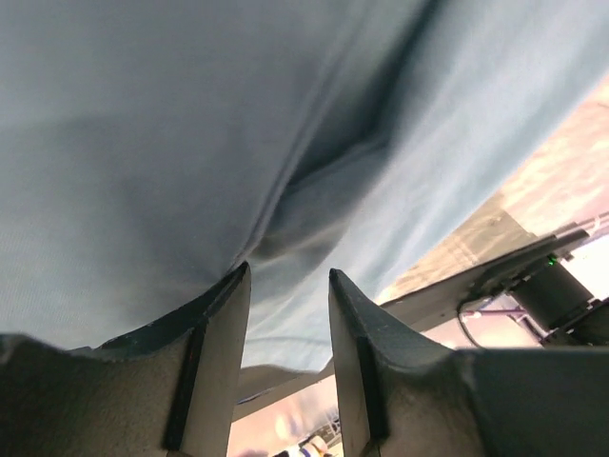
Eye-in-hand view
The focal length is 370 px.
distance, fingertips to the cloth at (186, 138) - 7.3 cm
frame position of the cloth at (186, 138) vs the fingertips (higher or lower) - higher
